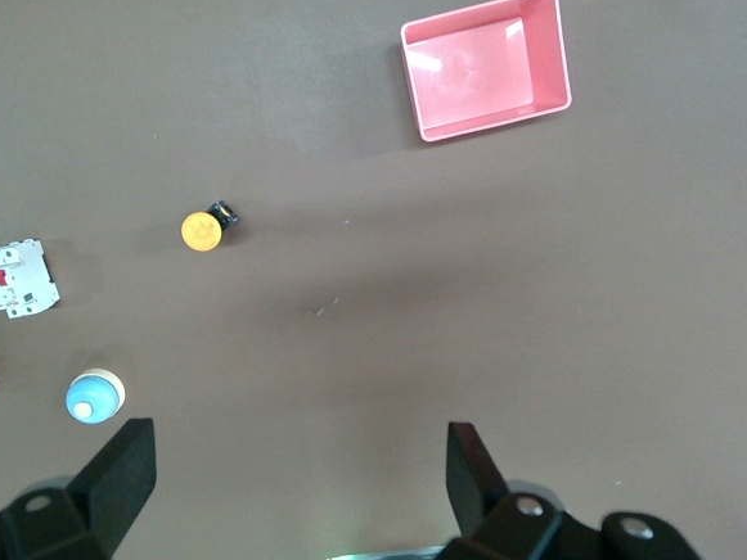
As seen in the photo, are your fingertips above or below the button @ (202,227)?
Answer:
Below.
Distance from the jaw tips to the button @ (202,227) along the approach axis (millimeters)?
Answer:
Around 333 mm.
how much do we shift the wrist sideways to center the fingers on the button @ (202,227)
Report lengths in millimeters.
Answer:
Left: 120 mm.
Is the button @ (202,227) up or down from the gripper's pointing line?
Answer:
Up.
